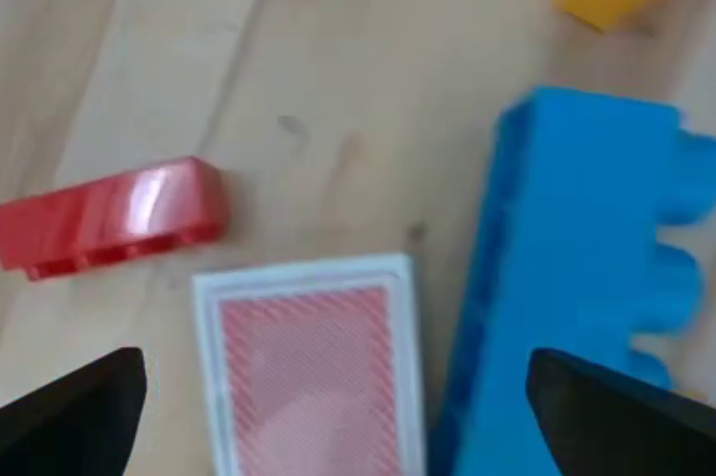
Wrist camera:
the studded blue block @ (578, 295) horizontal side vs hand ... right
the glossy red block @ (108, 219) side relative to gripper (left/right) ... left
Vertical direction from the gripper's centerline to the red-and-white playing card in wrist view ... down
